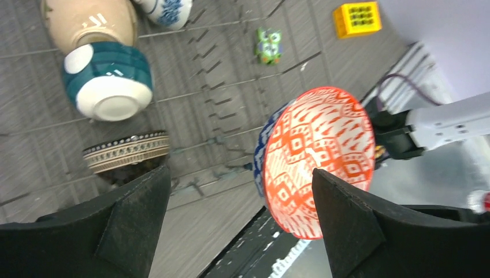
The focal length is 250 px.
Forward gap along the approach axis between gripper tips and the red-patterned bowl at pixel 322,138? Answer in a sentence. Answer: Along where the gripper points, the separation between its tips and the red-patterned bowl at pixel 322,138 is 6.8 centimeters.
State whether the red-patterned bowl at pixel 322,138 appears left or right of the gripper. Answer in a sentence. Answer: To bring the tool in line with the red-patterned bowl at pixel 322,138, nudge it right.
